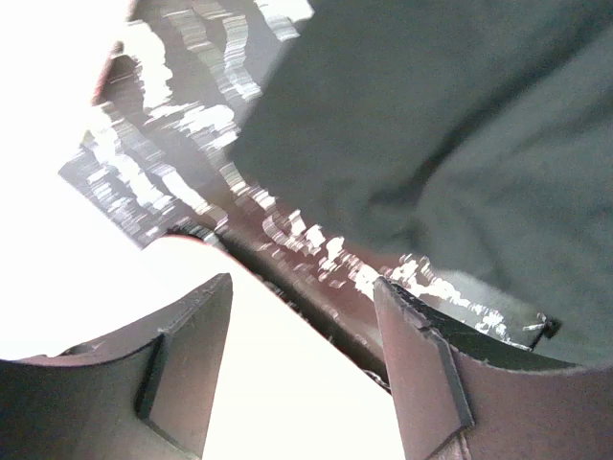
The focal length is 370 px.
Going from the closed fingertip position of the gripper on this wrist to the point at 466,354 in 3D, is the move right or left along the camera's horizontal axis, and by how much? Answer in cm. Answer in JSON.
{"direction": "right", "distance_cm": 3.2}

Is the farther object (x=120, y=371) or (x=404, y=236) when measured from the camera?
(x=404, y=236)

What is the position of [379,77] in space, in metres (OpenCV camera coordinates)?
(0.040, -0.088, 0.208)

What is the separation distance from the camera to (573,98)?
0.179 meters

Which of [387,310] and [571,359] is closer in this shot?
[387,310]

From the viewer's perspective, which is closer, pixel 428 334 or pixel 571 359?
pixel 428 334

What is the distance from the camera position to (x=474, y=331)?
0.289 ft

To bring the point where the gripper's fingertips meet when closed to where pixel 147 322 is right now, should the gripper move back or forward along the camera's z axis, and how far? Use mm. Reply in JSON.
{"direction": "back", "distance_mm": 58}

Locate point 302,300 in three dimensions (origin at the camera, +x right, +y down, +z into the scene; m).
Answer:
(-0.006, 0.068, 0.383)

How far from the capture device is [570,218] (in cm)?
21.8

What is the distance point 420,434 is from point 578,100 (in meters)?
0.177

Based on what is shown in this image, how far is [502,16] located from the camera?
169mm

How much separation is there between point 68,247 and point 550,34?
498mm

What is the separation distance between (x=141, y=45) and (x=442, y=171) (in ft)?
0.721

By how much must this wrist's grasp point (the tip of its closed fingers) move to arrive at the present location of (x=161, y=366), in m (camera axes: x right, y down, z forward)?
(-0.029, 0.009, -0.071)

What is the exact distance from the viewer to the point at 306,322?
402 millimetres

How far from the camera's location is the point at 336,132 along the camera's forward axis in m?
0.242

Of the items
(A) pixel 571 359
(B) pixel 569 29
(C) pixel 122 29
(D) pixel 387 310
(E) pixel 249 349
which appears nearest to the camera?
(D) pixel 387 310

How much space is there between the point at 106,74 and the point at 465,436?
12.81 inches

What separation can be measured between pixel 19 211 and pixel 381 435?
1.669 feet

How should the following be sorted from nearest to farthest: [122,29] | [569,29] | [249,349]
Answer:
1. [569,29]
2. [122,29]
3. [249,349]

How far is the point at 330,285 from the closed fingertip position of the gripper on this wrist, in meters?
0.202

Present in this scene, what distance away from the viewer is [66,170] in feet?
1.285

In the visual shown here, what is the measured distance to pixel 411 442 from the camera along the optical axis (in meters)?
0.101

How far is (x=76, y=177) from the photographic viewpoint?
39.4cm

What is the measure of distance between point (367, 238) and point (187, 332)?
21.4 centimetres

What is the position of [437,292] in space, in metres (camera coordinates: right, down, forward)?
(0.105, 0.048, 0.301)
